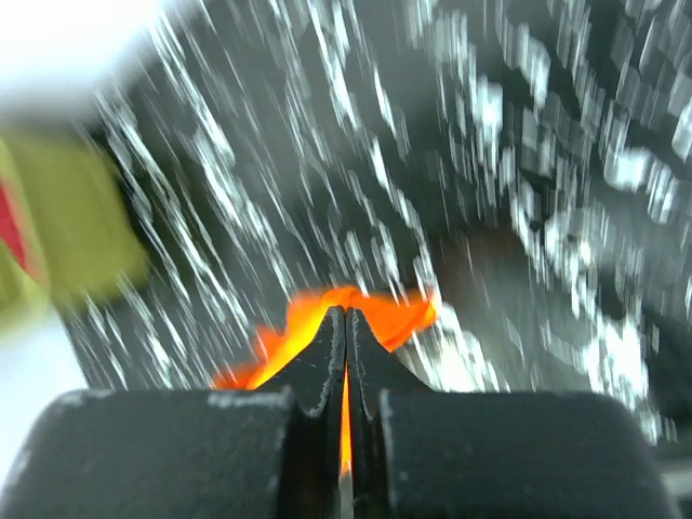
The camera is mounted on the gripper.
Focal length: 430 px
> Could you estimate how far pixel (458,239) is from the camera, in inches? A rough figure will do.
18 in
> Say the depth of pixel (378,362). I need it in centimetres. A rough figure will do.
10 cm
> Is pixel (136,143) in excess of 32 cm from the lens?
yes
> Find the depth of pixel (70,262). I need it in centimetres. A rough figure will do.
56 cm
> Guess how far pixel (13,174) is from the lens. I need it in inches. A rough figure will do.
21 in
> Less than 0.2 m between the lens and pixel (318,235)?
no
